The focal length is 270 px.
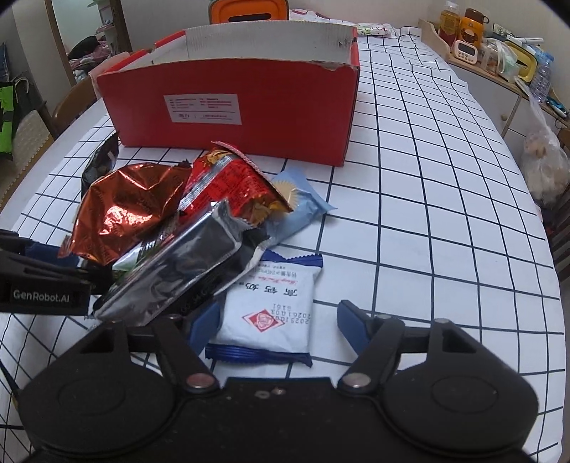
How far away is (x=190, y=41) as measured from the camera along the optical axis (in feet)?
1.094

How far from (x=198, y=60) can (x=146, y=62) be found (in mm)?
179

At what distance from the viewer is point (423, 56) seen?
1.680 feet

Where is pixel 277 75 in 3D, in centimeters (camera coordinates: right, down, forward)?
(-0.2, -13.1, 17.9)

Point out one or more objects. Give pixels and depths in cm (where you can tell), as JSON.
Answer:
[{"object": "pale blue packet", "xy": [299, 210]}, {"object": "red cardboard box", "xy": [232, 103], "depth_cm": 21.3}, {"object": "red bag", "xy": [232, 182], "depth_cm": 18.2}, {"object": "silver bag", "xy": [178, 271], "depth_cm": 14.1}, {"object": "cluttered shelf", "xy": [499, 53]}]

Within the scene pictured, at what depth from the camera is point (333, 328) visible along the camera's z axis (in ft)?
0.548

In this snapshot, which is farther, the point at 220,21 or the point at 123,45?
the point at 123,45

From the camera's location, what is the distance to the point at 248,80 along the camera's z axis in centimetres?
18.8

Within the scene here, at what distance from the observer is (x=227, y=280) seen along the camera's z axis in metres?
0.159

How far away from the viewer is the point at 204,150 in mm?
277

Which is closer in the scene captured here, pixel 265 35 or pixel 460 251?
pixel 460 251

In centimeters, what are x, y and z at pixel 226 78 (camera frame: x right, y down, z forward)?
(-4.5, -13.8, 18.9)

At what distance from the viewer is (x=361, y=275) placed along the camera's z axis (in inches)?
7.40

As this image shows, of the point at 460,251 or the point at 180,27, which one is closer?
the point at 460,251

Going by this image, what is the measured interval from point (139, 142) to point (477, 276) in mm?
395

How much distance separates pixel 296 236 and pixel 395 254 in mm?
81

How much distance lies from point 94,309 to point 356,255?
0.186m

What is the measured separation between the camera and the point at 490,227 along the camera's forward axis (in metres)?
0.208
